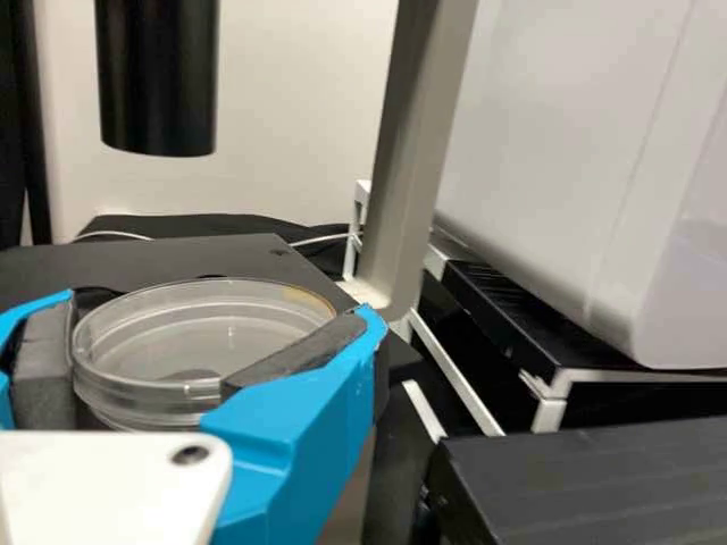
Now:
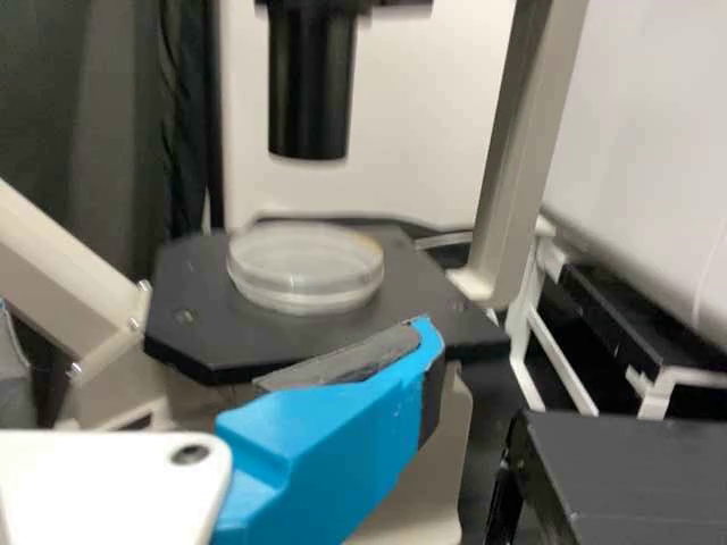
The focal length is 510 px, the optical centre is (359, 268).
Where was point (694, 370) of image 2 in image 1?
[588, 370]
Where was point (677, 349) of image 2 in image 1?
[566, 346]
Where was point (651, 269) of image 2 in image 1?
[536, 268]
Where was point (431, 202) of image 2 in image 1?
[293, 202]
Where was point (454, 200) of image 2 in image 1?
[317, 199]
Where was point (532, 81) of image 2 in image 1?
[423, 68]
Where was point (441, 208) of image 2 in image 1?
[304, 208]
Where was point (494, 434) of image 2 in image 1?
[389, 451]
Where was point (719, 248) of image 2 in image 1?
[607, 244]
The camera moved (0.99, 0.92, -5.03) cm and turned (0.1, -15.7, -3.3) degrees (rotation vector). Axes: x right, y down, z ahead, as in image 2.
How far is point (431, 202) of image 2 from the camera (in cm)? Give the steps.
Same point in image 1: (293, 202)
Lens distortion: small
With the camera's turn undone = (293, 202) rotated by (-0.1, 15.7, 3.3) degrees = (437, 203)
Parallax in x = 437 − 431 = 6 px, too small to triangulate
Estimated depth ≈ 117.4 cm
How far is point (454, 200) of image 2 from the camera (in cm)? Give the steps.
Same point in image 1: (317, 199)
Lens distortion: small
With the camera's turn undone = (317, 199) rotated by (-0.1, 15.7, 3.3) degrees = (462, 201)
Parallax in x = 462 − 454 = 8 px, too small to triangulate
Estimated depth ≈ 117.1 cm
